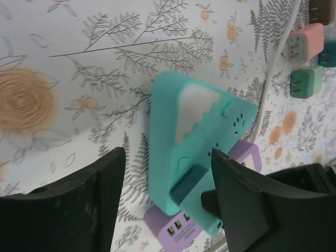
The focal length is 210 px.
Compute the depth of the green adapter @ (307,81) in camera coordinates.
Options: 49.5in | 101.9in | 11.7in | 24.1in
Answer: 11.7in
